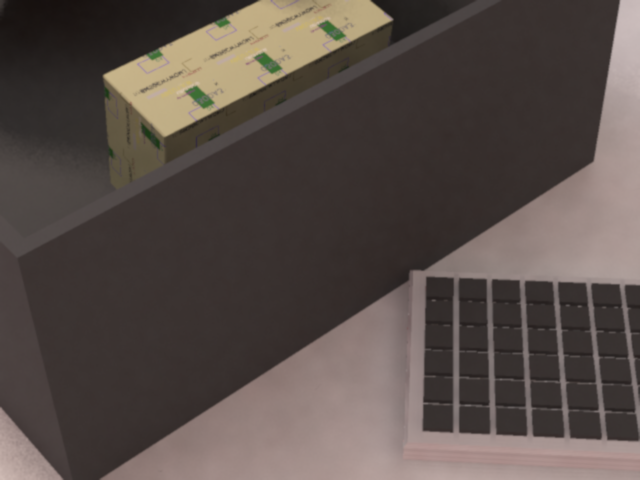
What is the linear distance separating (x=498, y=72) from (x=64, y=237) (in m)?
0.278

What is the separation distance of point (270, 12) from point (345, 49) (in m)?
0.053

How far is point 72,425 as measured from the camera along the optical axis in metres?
0.638

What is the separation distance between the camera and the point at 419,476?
2.214 feet

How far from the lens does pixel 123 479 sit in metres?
0.677

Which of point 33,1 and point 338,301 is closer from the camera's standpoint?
point 338,301

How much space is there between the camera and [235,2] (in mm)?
993

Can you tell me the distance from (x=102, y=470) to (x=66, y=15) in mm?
431

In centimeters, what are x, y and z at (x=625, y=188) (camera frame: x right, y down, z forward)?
(19.6, -3.3, 83.5)

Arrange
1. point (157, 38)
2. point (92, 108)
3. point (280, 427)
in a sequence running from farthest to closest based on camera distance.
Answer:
point (157, 38) → point (92, 108) → point (280, 427)

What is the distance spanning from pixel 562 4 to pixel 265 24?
18.3cm

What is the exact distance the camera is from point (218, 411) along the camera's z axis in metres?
0.708

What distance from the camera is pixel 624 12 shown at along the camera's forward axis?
3.212 ft

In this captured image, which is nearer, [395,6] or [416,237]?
[416,237]

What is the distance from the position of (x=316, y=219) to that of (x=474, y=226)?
0.487ft

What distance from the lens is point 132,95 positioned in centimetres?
75.0

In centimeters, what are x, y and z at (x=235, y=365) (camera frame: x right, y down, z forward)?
(-4.6, 6.8, 70.4)

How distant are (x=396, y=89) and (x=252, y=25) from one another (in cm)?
16.1

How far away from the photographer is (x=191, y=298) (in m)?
0.648

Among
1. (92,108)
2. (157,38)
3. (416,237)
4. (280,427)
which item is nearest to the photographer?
(280,427)

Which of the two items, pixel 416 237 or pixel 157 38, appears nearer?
pixel 416 237

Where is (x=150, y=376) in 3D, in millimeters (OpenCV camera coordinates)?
(-86, 69, 659)

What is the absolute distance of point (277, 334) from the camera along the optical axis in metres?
0.716
